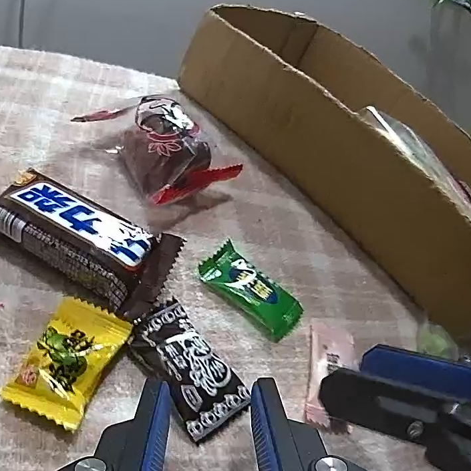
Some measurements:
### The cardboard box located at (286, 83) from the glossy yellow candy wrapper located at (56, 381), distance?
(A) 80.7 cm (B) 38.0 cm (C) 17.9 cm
C

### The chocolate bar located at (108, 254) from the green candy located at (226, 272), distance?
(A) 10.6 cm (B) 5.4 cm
B

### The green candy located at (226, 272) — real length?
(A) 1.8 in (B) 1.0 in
A

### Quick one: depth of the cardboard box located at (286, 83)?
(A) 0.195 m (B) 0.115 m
A

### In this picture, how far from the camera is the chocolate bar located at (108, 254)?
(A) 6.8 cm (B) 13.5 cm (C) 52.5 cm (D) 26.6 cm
B

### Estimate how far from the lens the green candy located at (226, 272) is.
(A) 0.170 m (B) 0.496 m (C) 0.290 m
A

